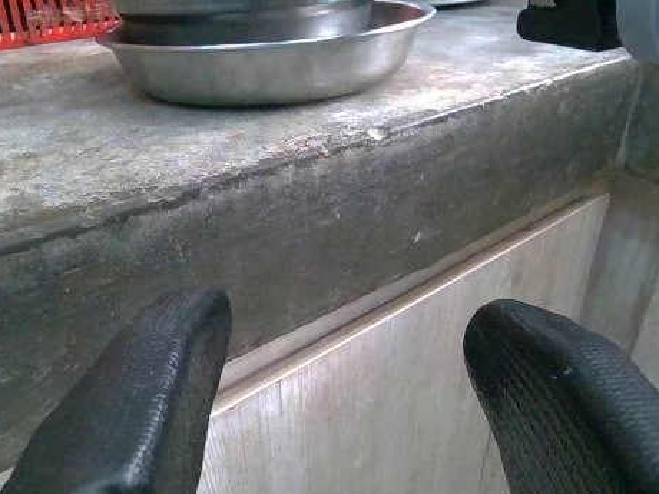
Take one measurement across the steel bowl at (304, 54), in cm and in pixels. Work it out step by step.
True span: about 13.2 cm
Edges: (128, 75), (411, 43)
Apparent span = sqrt((411 - 128)^2 + (75 - 43)^2) = 285 px
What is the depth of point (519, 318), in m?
0.09
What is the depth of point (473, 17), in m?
0.49
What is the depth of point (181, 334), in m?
0.08
